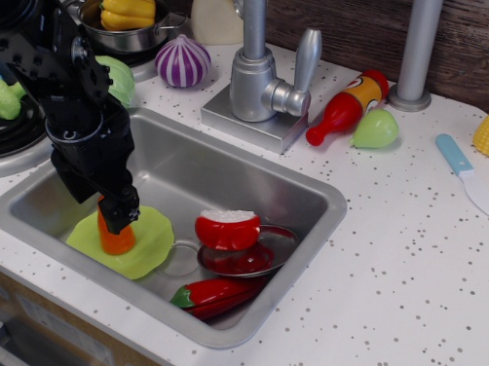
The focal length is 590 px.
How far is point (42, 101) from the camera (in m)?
0.392
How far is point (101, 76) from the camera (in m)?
0.408
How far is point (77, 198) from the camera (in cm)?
51.4
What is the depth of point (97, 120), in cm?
42.2
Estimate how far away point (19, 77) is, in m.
0.375
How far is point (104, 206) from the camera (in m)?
0.454
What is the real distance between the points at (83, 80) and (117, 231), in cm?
14.7
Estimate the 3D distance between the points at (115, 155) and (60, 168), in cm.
5.4
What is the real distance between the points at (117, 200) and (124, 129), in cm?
5.3
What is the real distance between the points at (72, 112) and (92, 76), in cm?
3.1
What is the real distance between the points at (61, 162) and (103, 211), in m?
0.058
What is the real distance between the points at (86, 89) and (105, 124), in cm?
4.8
